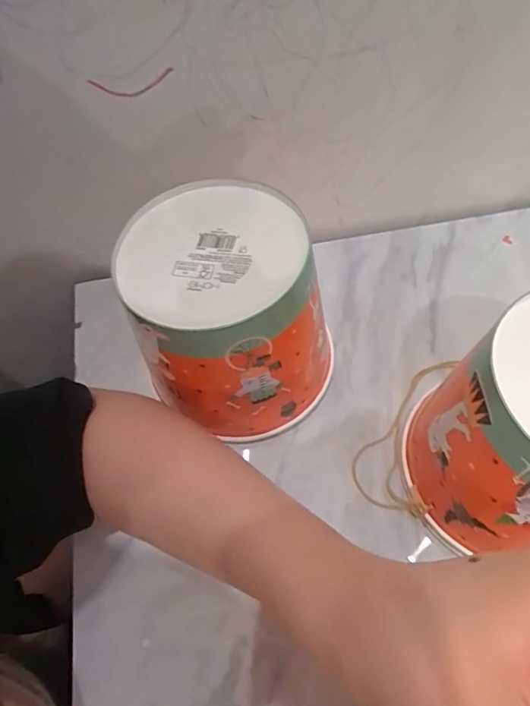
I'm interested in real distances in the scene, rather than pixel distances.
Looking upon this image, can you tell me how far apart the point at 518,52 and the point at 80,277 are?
437 mm

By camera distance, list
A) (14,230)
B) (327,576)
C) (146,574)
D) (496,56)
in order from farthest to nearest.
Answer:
(14,230), (496,56), (146,574), (327,576)

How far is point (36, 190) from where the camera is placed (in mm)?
424

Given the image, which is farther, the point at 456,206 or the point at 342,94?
the point at 456,206

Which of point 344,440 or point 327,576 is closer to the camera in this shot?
point 327,576

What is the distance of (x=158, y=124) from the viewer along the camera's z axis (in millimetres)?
397

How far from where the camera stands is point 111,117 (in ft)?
1.263

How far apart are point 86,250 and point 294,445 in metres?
0.278

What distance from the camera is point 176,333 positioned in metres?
0.294

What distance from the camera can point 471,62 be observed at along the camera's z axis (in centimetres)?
38.7

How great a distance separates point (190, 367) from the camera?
1.052 ft

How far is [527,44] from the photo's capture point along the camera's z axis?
15.29 inches

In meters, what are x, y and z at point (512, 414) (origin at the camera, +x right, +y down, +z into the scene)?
(0.129, 0.032, 0.254)

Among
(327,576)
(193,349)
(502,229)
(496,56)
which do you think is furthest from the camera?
(502,229)

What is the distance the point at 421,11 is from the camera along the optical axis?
0.336 meters

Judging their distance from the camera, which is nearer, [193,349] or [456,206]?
[193,349]

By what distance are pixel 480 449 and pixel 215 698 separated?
22.5 centimetres

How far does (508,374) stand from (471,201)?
312 millimetres

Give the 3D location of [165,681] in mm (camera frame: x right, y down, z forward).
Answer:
(-64, 211, 313)

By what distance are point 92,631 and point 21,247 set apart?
340 mm

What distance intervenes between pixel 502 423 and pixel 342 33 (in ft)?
0.917

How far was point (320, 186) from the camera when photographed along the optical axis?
1.497 feet

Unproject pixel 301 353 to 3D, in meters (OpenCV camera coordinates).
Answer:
(0.026, 0.000, 0.345)
